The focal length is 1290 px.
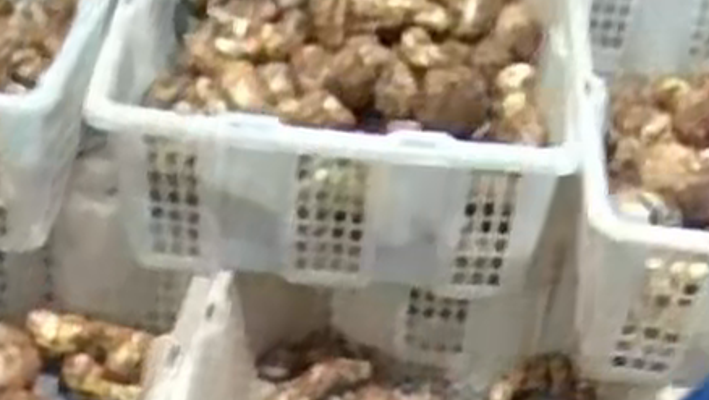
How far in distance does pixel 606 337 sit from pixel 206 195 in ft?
0.996

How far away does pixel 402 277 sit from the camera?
0.994 m

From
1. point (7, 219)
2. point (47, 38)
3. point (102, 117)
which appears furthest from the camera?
point (47, 38)

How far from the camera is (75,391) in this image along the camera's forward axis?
3.515 ft

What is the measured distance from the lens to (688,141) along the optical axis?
1.059m

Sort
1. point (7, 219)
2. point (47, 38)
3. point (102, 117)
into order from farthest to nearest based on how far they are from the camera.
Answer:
point (47, 38) > point (7, 219) > point (102, 117)

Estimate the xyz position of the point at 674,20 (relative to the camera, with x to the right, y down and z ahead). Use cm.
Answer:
(31.9, -17.9, 126.2)

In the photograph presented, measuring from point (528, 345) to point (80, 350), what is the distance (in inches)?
15.27

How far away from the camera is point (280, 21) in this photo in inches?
40.76

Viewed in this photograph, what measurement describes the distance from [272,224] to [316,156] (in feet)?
0.311

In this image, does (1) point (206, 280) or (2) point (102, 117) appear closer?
(2) point (102, 117)

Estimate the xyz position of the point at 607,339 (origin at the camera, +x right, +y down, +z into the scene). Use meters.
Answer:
(0.178, 0.098, 0.899)

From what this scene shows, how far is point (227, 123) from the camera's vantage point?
2.875ft

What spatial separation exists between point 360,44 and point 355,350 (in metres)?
0.285

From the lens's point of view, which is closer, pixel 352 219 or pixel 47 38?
pixel 352 219

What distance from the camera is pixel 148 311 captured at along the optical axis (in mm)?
1119

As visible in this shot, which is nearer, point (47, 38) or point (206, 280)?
point (206, 280)

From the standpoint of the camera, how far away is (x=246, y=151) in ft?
2.909

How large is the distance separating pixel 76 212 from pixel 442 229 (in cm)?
31.7

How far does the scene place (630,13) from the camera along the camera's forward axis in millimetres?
1242

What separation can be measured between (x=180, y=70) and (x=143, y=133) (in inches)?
7.68

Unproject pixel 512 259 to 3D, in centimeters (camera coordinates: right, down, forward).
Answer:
(11.8, 4.5, 96.0)

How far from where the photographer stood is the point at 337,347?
1.137 m
